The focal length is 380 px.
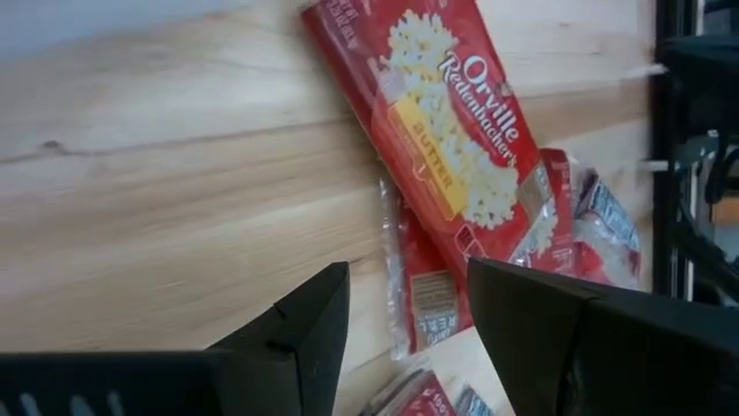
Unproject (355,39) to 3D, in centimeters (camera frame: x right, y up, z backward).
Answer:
(-0.7, 7.0, -15.2)

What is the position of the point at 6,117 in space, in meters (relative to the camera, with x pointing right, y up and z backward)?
(-0.098, 0.025, -0.099)

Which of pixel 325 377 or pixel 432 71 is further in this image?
pixel 432 71

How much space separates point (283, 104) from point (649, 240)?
21.14 inches

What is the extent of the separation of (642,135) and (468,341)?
367mm

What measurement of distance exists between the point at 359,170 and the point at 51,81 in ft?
0.376

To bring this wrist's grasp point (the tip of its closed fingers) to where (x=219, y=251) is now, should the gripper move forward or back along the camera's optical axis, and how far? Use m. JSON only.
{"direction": "forward", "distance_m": 0.030}

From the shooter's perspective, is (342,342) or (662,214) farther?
(662,214)

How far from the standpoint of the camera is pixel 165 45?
12.3cm

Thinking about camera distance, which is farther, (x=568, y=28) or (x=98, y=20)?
(x=568, y=28)

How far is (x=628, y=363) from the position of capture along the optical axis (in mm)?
46

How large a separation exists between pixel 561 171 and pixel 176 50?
26.2cm

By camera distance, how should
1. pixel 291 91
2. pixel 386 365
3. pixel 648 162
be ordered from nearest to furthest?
pixel 291 91, pixel 386 365, pixel 648 162

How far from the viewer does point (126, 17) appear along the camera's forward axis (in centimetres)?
11.5

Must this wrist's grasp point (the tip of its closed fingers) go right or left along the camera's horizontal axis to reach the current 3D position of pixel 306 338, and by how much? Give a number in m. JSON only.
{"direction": "left", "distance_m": 0.022}

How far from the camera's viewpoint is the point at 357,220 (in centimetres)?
18.1

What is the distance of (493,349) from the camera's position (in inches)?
3.48

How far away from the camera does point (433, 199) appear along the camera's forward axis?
177 mm

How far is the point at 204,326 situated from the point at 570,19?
354 mm

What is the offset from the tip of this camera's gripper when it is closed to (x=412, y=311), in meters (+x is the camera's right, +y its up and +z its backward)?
(0.012, -0.036, -0.096)

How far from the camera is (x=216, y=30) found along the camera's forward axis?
0.435 ft

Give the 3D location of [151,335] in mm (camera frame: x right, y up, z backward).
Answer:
(-75, -42, -126)

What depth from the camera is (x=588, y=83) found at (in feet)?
1.121

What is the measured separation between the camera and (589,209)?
1.115ft

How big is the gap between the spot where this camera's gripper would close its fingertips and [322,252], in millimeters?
68

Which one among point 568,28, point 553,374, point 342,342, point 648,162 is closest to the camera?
point 553,374

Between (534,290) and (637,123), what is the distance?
0.462 metres
